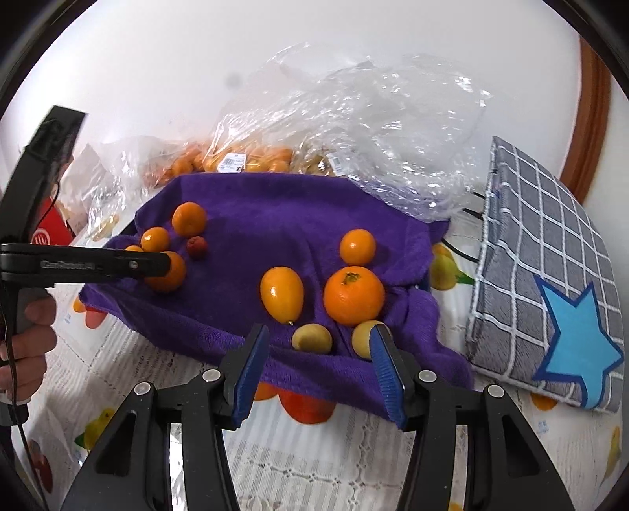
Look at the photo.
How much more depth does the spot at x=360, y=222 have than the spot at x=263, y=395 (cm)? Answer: 10.7 centimeters.
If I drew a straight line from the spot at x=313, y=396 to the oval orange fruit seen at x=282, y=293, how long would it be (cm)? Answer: 7.4 centimeters.
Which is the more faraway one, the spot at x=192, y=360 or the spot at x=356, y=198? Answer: The spot at x=356, y=198.
